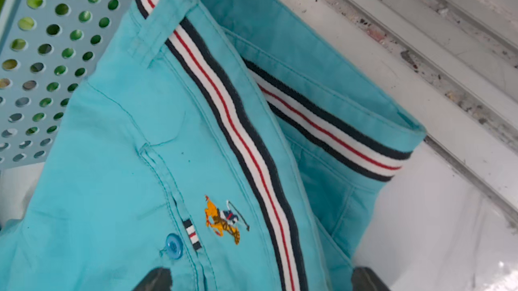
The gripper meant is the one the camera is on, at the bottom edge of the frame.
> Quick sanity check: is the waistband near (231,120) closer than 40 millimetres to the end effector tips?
nope
